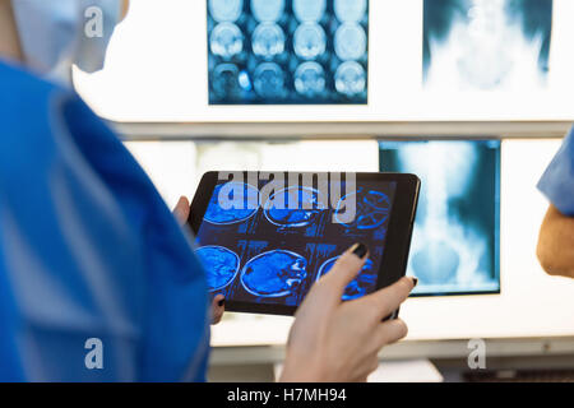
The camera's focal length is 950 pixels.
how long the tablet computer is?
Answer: 0.20 metres.
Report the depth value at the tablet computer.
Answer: 0.84 metres.
